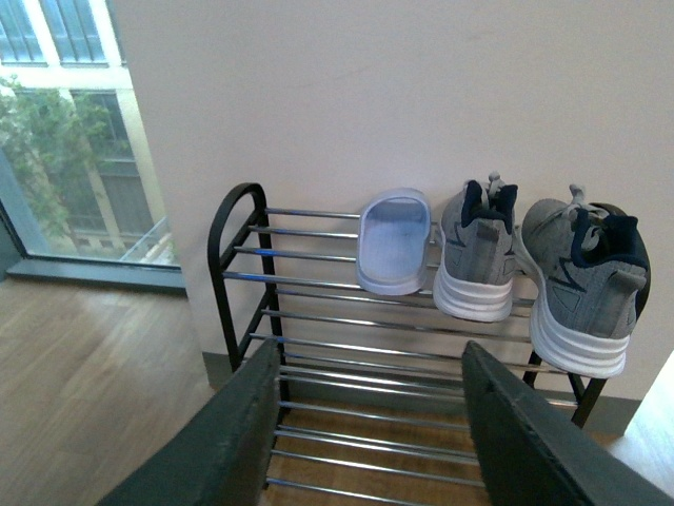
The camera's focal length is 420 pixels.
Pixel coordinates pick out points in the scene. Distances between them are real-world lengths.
The spot at pixel (619, 94) and the spot at pixel (231, 150) sit about 53 centimeters from each other.
The spot at pixel (171, 408) and the spot at pixel (556, 156) sit about 97 centimeters from each other.
The spot at pixel (219, 116) and the spot at pixel (427, 57) sit about 31 centimeters from each other.
The distance from the camera to the spot at pixel (627, 444) exceeds that to the spot at pixel (556, 156) by 31 centimeters.
